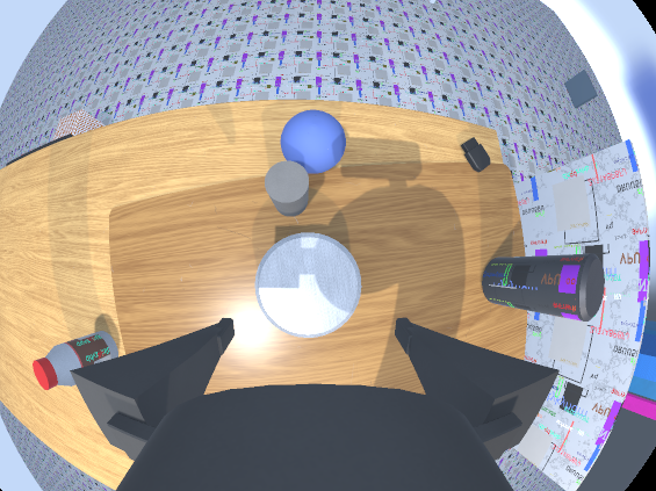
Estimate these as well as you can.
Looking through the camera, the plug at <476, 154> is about 24 cm away.
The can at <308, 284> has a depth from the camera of 19 cm.
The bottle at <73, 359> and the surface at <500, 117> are 194 cm apart.
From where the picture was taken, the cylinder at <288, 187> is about 17 cm away.
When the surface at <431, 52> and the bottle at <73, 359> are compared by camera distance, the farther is the surface at <431, 52>.
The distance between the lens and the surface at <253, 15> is 107 cm.
